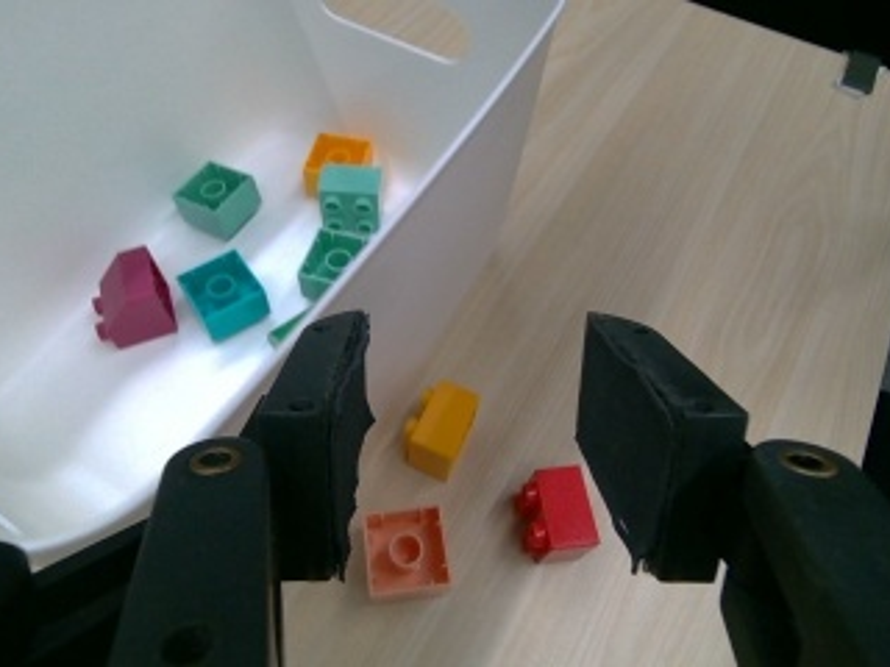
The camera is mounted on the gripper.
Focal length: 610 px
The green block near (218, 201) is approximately 4 centimeters in width.
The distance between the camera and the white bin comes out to 24 centimeters.
